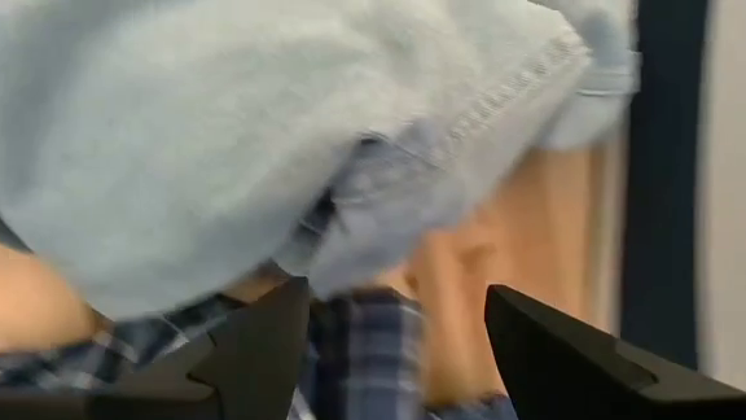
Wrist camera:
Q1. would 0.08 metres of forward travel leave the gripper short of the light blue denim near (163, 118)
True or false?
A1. false

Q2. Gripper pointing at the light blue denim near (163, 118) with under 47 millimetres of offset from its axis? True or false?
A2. false

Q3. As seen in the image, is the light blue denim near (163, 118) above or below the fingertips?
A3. above

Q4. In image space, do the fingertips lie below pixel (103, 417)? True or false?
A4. false

